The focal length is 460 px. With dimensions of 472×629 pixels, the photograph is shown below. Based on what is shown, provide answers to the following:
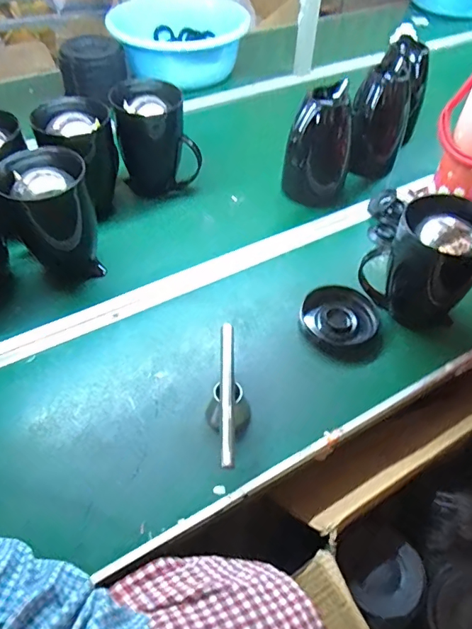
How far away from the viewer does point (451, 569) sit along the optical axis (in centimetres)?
60.0

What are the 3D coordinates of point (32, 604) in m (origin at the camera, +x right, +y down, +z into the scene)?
(-0.128, 0.182, 0.290)

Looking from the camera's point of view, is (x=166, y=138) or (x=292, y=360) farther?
(x=166, y=138)

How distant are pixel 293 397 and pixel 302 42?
3.469 ft

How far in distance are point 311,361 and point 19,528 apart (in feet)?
1.459

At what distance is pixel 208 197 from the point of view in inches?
36.69

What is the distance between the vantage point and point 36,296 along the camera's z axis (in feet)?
2.461

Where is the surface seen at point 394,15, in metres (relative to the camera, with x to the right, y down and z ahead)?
(0.481, -0.909, 1.404)

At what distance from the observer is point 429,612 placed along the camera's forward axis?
1.932 ft

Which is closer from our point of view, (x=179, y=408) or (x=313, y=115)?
(x=179, y=408)

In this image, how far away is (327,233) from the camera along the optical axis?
89.3cm

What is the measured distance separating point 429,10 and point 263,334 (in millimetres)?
1710

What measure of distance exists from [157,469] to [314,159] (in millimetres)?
627

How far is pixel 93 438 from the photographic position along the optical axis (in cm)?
61.1

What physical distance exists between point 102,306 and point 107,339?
0.207 feet

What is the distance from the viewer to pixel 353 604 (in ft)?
1.717

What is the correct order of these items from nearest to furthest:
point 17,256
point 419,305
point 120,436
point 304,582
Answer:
point 304,582 → point 120,436 → point 419,305 → point 17,256

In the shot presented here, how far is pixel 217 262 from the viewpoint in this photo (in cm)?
81.7

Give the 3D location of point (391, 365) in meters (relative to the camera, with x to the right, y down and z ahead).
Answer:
(0.237, 0.077, 0.706)

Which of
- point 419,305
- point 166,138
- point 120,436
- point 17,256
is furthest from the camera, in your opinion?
point 166,138

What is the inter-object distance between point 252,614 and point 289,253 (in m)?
0.592

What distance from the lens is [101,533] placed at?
538 mm

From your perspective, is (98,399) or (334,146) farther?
(334,146)
